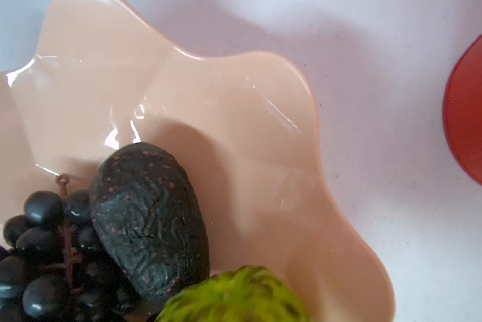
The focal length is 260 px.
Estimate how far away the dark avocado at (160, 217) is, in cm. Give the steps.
Physical size ≈ 4.8 cm
Edges: (103, 245), (197, 200)
Size in the image = √((197 − 103)² + (245 − 200)²) = 104 px
Distance = focal length × physical size / size in the image = 260 × 4.8 / 104 = 12.0 cm
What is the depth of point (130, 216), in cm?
11.6
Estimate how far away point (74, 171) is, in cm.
16.2
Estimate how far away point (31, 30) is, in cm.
18.2
